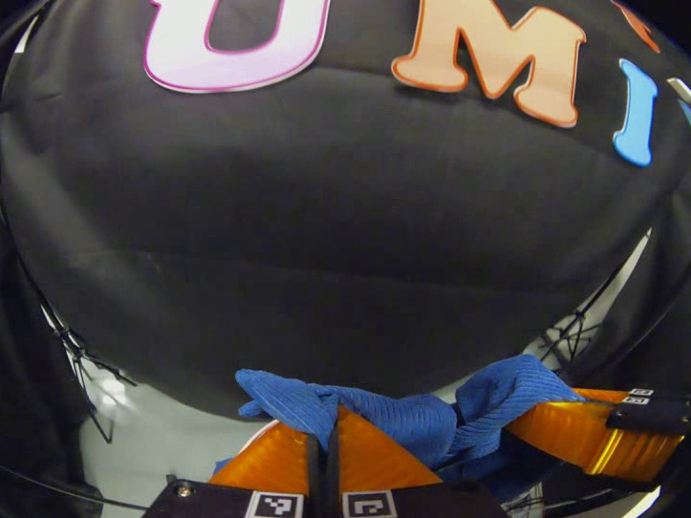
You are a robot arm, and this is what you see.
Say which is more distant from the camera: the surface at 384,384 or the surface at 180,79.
surface at 384,384
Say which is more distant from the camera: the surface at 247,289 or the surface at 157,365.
surface at 157,365
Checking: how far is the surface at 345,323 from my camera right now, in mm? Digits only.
595
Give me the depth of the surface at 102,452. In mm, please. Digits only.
640
